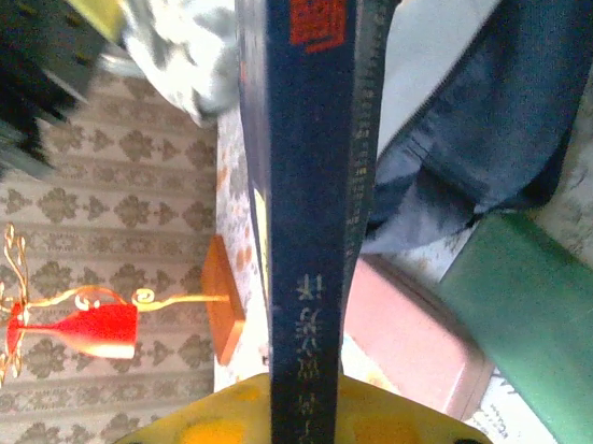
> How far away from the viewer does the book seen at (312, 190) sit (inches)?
around 2 inches
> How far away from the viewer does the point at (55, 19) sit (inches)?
around 7 inches
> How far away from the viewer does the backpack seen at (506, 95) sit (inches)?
around 8 inches
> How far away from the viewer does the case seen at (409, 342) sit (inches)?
around 11 inches
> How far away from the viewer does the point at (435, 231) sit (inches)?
around 11 inches
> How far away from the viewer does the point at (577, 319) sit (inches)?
around 8 inches
